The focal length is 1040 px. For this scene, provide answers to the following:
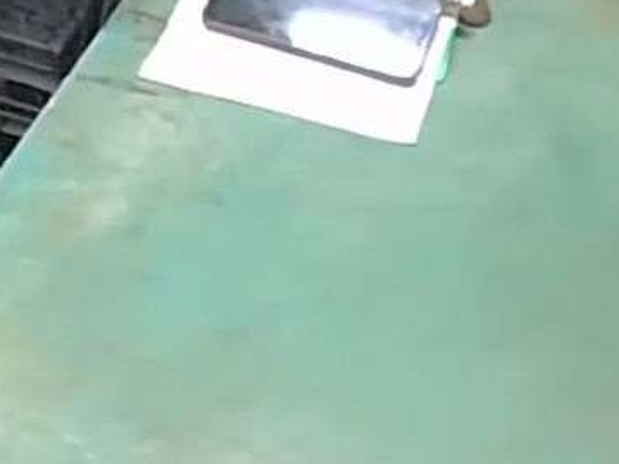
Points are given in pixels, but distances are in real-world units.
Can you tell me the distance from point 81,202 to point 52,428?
0.16 meters

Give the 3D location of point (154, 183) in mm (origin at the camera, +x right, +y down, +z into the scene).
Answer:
(-97, -30, 657)

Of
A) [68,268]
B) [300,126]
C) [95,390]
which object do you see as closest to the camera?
[95,390]

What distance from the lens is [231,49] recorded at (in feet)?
2.51

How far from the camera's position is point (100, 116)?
2.296 ft

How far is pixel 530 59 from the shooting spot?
78.4 cm

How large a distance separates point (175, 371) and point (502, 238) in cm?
22.3

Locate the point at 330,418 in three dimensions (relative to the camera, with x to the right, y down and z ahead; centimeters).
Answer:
(1.1, 9.8, 54.7)

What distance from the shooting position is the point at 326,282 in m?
0.61

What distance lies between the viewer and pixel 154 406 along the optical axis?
0.55 m

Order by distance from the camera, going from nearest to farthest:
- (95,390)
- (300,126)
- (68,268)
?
(95,390), (68,268), (300,126)

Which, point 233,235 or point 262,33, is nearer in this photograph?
point 233,235

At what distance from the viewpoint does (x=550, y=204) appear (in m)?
0.67

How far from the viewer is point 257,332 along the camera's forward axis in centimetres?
58.4

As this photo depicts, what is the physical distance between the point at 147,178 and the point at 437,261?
7.42 inches

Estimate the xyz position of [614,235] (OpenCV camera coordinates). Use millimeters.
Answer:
(193, 2, 660)

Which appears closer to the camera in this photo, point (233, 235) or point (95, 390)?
point (95, 390)

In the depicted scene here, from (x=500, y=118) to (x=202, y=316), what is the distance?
273mm

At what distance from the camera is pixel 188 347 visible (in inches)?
22.52

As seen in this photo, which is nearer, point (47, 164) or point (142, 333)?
point (142, 333)

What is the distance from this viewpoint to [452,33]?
78.5cm

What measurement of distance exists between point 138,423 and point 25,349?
0.08 m
